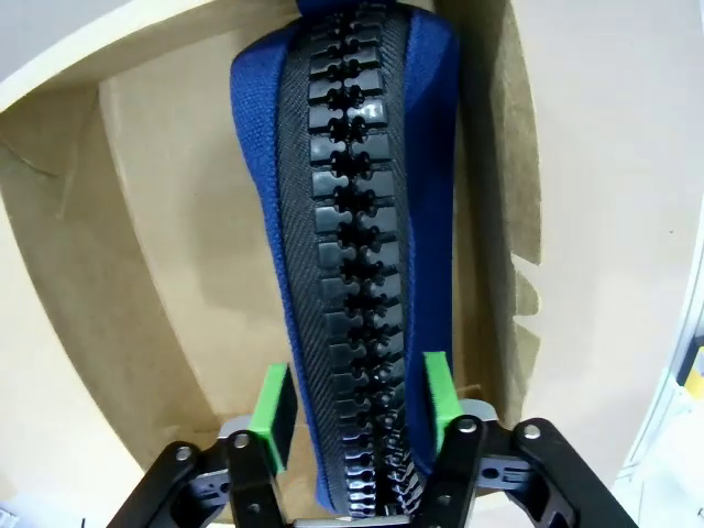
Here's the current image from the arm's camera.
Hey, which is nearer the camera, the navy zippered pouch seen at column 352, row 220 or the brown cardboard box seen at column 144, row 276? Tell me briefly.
The closer one is the navy zippered pouch.
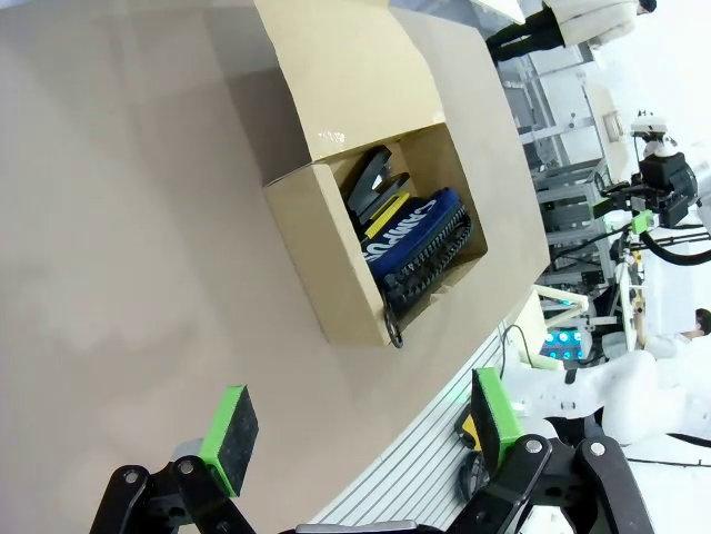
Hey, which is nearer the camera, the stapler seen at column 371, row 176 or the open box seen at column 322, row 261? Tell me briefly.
The closer one is the open box.
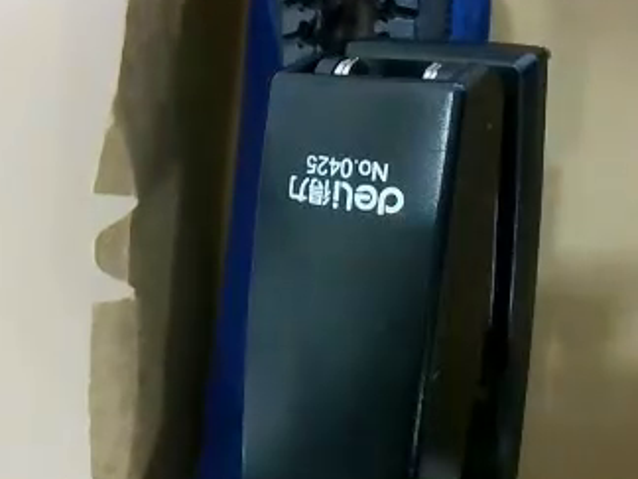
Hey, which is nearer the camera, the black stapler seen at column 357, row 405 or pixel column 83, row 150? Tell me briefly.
The closer one is the black stapler seen at column 357, row 405.
